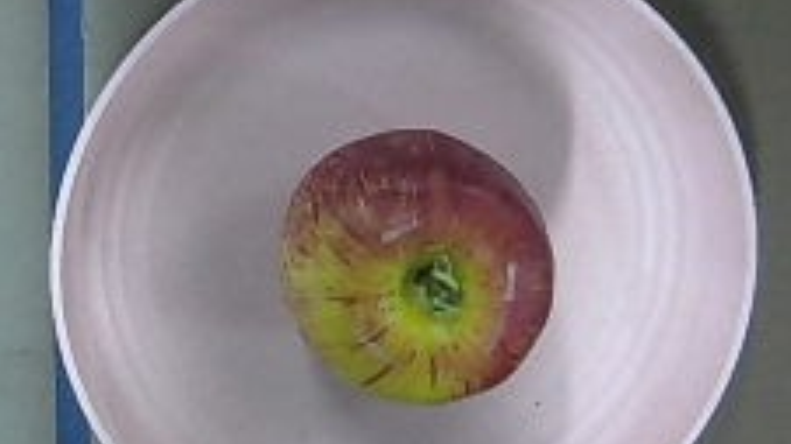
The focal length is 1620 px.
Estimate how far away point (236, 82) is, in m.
0.468
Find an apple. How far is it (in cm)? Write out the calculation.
Pixel: (414, 249)
Endpoints: (281, 267), (551, 267)
Apparent span = 551 - 281 = 270 px
True span: about 6.9 cm
Depth = focal length * true span / apparent span = 1620 * 6.9 / 270 = 41.4 cm
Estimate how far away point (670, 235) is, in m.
0.472
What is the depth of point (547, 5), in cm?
45.8
